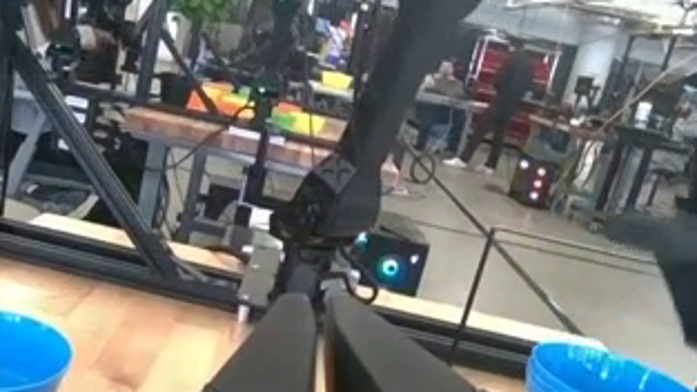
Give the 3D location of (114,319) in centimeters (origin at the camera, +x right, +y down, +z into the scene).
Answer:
(-21.4, 11.3, 63.6)

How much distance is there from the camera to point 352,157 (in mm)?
706

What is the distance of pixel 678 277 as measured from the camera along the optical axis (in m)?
0.530

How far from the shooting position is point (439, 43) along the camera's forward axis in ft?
2.220

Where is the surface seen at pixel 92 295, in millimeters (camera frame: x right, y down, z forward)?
(-251, 97, 679)

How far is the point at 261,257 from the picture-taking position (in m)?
0.725

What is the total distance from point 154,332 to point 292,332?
57.7cm

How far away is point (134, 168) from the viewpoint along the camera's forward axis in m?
1.814

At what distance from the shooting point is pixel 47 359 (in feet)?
1.572

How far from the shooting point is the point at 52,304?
24.85 inches

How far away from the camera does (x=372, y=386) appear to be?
80 millimetres

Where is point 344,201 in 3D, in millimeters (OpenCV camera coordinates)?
(-7, 5, 710)

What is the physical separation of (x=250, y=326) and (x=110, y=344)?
153 millimetres

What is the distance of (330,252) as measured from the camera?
0.720 m
